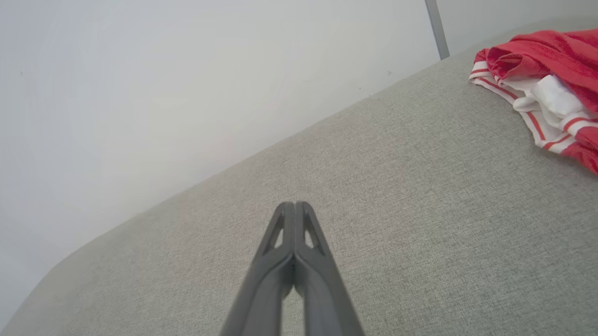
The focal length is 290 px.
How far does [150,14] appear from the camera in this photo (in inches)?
19.97

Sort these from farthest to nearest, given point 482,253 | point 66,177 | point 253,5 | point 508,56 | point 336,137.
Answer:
point 66,177
point 253,5
point 336,137
point 508,56
point 482,253

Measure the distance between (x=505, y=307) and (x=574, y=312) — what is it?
30mm

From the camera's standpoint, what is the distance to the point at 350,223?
247 millimetres

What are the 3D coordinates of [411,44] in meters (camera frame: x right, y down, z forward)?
(0.219, -0.242, 0.566)

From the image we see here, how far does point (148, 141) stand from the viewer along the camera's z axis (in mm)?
635

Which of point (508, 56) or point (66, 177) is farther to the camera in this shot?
point (66, 177)

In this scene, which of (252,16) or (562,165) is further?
(252,16)

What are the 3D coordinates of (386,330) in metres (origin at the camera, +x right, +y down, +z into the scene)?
(0.052, 0.098, 0.179)

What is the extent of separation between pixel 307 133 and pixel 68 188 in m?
0.653

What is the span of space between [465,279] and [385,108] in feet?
0.772

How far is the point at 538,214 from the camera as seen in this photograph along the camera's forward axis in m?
0.182

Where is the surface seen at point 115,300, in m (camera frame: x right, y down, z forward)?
(-0.219, 0.160, 0.343)

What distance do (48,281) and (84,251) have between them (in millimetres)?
98

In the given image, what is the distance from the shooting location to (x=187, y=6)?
50.6 cm

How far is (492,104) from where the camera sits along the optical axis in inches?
10.88

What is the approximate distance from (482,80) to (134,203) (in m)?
0.759

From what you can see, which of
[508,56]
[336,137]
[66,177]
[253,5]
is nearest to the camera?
[508,56]

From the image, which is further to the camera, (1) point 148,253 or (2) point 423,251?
(1) point 148,253

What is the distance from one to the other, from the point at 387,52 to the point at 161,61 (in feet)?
1.454

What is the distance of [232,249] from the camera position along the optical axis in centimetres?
29.7

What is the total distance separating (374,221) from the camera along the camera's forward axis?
23.7 centimetres

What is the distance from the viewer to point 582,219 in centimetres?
16.7
